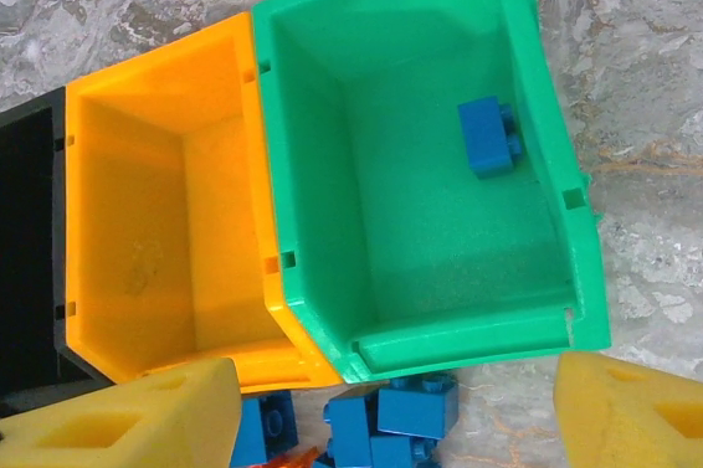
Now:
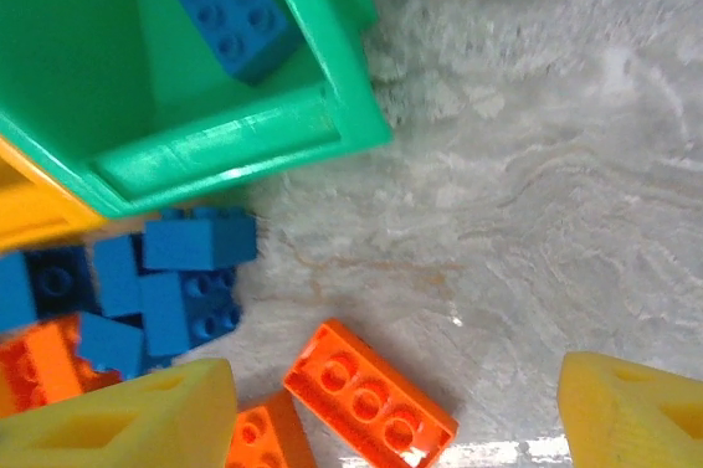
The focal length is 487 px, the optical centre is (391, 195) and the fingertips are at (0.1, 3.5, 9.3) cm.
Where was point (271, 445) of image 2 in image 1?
out of view
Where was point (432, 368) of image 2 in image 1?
out of view
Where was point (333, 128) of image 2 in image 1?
[565, 335]
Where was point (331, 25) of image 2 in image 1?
[600, 278]
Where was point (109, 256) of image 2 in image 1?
[344, 415]
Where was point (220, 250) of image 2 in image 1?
[446, 420]
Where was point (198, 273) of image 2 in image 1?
[425, 438]
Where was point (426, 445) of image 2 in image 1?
out of view
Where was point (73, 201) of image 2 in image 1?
[327, 367]
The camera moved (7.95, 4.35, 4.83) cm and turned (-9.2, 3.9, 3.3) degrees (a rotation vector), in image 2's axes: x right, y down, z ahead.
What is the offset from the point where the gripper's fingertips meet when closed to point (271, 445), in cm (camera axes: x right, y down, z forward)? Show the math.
Same point in image 1: out of view, so can't triangulate
Depth by eye ~ 18.7 cm
Right of the camera = (x - centre x) * depth / focal length = (271 - 391) * 18.7 / 487 = -4.6 cm
Down from the camera = (y - centre y) * depth / focal length = (445 - 195) * 18.7 / 487 = 9.6 cm
From the fingertips = (right, down, depth) - fingertips = (-4.6, 9.6, 18.7) - (0.1, 3.5, 9.3) = (-4.7, 6.1, 9.4) cm
Is that point where the fingertips would close? no
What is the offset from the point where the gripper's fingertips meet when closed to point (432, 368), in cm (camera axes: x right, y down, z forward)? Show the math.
Same point in image 1: out of view, so can't triangulate
Depth by eye ~ 18.8 cm
Right of the camera = (x - centre x) * depth / focal length = (432 - 391) * 18.8 / 487 = 1.6 cm
Down from the camera = (y - centre y) * depth / focal length = (368 - 195) * 18.8 / 487 = 6.7 cm
From the fingertips = (right, down, depth) - fingertips = (1.6, 6.7, 18.8) - (0.1, 3.5, 9.3) = (1.5, 3.2, 9.5) cm
Is that point where the fingertips would close? no
